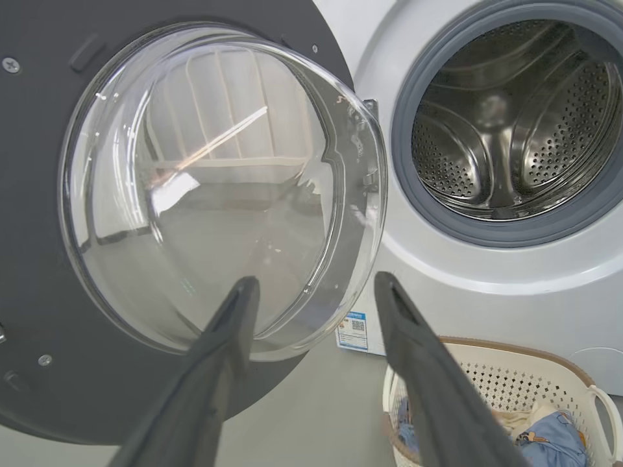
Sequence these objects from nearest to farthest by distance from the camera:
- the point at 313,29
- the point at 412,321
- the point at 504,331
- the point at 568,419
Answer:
1. the point at 412,321
2. the point at 313,29
3. the point at 568,419
4. the point at 504,331

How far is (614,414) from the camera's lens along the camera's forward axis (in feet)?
1.188

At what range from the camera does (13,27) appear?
0.156 m

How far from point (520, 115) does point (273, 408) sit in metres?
0.775

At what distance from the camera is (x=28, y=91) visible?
16.7cm

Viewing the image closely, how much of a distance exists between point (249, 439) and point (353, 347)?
0.847 feet

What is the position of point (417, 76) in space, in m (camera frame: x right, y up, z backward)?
(0.139, 0.205, -0.406)

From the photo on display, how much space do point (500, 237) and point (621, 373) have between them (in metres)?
0.311

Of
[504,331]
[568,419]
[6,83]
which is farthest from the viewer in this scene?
[504,331]

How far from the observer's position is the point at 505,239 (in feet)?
1.545

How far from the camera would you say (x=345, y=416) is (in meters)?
0.569

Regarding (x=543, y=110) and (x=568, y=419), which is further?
(x=543, y=110)

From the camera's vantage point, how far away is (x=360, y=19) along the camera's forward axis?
38.7cm

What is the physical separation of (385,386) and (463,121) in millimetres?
587

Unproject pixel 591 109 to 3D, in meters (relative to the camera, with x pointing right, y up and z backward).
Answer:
(0.560, 0.249, -0.592)

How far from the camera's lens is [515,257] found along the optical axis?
478mm

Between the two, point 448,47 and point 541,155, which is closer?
point 448,47

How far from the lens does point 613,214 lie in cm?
39.8

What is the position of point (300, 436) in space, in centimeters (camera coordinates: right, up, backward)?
(-1.8, -34.7, -54.8)

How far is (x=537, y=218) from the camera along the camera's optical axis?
453 millimetres

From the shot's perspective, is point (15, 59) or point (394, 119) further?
point (394, 119)

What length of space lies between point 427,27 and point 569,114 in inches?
17.47

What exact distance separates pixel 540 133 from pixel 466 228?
0.358 m
